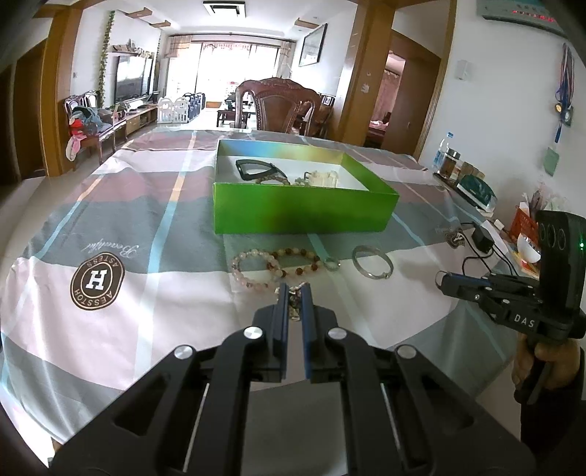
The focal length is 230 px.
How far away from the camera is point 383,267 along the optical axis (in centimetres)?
29.4

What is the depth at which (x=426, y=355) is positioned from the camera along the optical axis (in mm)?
187

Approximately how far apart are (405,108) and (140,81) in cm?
513.1

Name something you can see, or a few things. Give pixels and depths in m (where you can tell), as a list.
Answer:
- black bangle [256,169]
- small silver ring [337,264]
- carved wooden chair [282,103]: 1.019 m
- checked tablecloth [147,220]: 0.270 m
- silver bangle [371,274]
- open green box [304,209]: 0.292 m

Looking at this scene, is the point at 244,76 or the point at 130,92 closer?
the point at 130,92

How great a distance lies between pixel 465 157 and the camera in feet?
2.84

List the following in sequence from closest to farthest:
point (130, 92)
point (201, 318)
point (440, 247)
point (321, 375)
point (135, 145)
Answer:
1. point (321, 375)
2. point (201, 318)
3. point (440, 247)
4. point (135, 145)
5. point (130, 92)

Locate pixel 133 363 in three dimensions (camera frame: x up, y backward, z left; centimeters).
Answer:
(-10.9, -12.8, 13.4)

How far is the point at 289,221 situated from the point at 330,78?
127.41 inches

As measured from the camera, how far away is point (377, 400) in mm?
47

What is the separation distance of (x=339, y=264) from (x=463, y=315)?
0.675 feet

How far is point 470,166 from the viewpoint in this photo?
77.0cm

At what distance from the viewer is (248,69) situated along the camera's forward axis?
4.59 metres

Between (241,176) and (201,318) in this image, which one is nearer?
(201,318)

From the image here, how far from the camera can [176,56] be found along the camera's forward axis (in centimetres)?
375.8

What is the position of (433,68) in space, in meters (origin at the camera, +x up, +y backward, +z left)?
(2.281, -2.046, -1.946)

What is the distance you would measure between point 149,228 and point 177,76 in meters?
6.17

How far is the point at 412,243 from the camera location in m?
0.36
